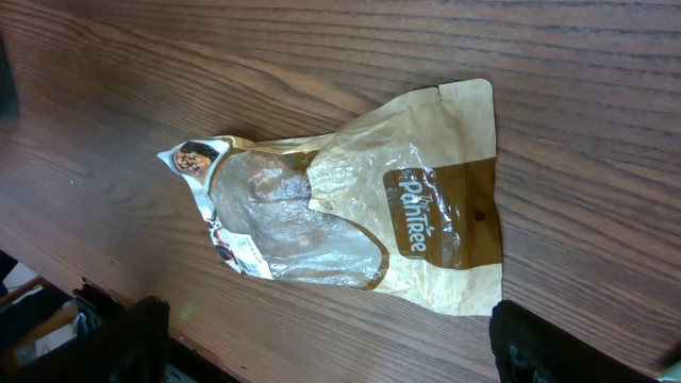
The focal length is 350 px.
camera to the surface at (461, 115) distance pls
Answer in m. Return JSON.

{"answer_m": 0.189}

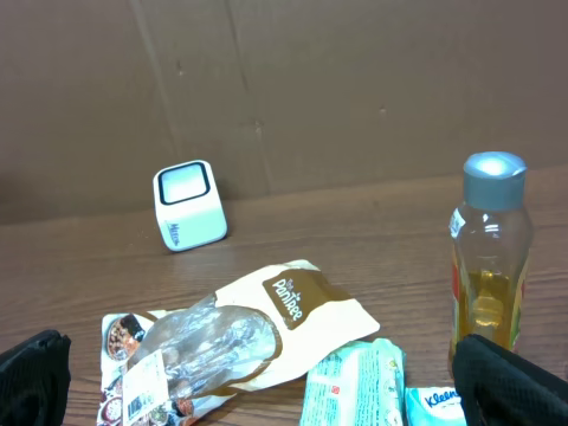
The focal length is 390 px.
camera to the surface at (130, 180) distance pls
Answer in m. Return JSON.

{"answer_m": 0.698}

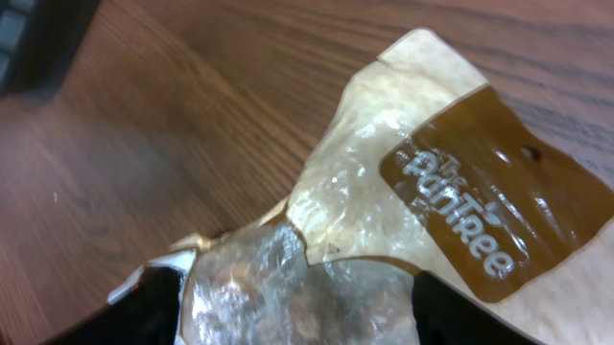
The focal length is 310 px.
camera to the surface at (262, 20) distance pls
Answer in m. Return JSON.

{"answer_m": 0.204}

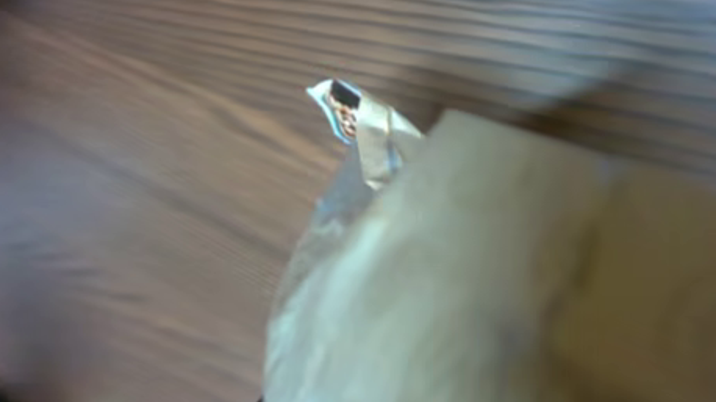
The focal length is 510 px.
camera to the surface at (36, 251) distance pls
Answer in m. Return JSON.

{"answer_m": 0.436}

